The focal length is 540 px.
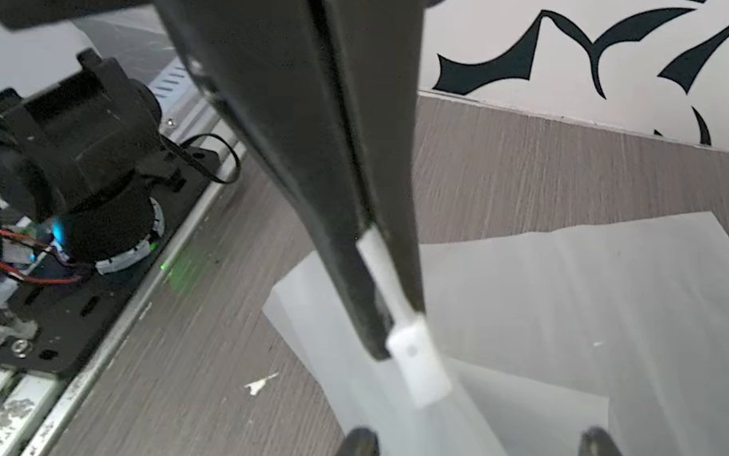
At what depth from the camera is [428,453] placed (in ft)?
1.182

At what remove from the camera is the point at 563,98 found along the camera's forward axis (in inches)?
23.76

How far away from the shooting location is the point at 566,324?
40.3 cm

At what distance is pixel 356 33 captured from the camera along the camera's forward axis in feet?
0.308

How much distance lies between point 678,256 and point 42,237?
1.586ft

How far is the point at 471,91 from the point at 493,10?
0.107 meters

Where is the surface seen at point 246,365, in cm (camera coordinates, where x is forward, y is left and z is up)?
(41.5, 7.3, -8.3)

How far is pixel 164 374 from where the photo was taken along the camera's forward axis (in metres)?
0.417

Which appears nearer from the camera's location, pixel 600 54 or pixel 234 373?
pixel 234 373

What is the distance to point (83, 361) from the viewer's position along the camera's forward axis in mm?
427

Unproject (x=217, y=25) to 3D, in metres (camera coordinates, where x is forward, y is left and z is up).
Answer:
(0.089, 0.022, 0.030)

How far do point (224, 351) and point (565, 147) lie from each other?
1.131 ft

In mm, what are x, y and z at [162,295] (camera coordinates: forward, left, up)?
(453, 139, -41)

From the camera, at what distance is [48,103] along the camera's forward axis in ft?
1.190

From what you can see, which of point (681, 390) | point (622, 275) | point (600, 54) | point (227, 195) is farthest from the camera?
point (600, 54)

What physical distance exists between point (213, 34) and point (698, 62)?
23.21 inches

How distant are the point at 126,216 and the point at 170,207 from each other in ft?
0.175

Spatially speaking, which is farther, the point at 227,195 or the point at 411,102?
the point at 227,195

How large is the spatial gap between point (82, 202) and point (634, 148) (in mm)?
471

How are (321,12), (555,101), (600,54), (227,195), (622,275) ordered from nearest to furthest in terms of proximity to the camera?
1. (321,12)
2. (622,275)
3. (227,195)
4. (600,54)
5. (555,101)

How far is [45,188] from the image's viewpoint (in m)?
0.375

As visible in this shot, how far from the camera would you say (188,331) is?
435 millimetres

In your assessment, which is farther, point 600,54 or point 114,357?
point 600,54
